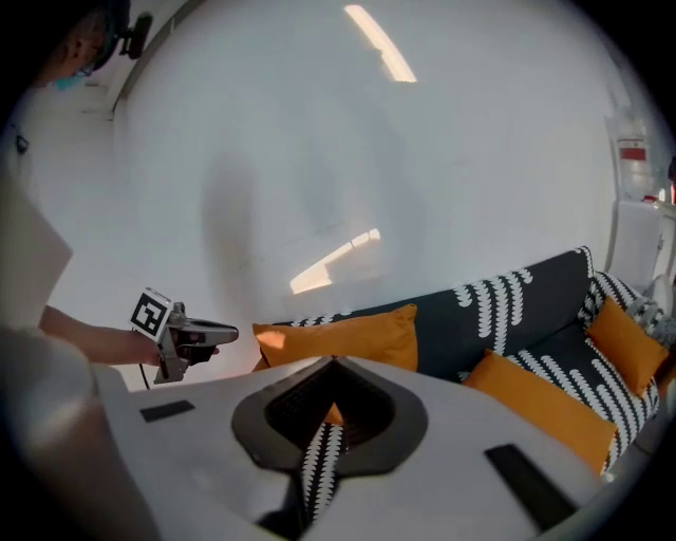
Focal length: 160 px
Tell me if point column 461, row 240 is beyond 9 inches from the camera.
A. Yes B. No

A.

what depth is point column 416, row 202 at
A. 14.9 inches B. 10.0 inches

A.

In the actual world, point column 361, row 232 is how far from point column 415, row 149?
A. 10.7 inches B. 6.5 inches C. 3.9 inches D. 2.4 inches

A.

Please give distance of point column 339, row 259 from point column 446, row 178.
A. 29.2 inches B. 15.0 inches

B.

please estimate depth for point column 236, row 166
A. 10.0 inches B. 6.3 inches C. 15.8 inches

C.

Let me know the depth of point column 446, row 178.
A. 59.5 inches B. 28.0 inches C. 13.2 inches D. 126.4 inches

C.

